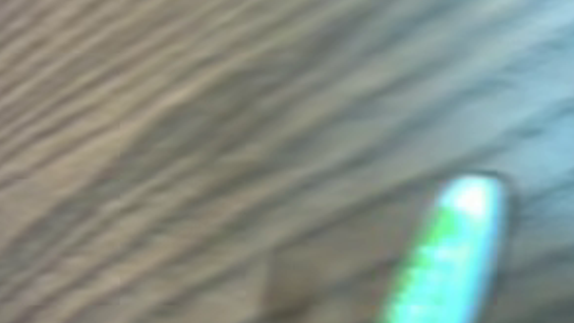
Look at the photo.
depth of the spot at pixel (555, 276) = 10.0 centimetres.
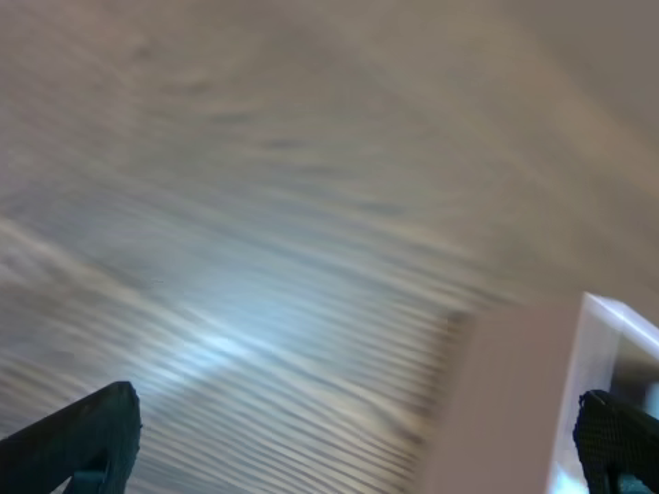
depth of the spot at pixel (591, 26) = 38.6 centimetres.
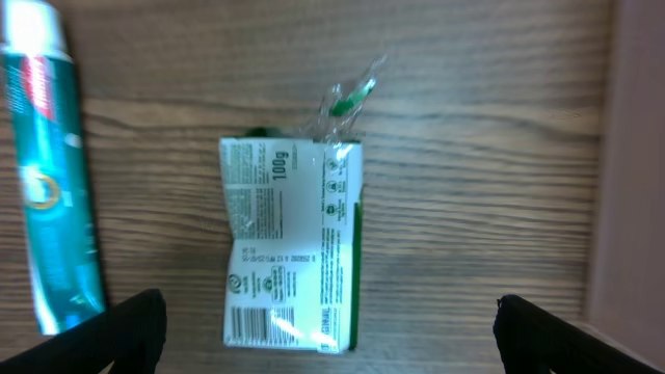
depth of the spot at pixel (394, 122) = 15.6 centimetres.
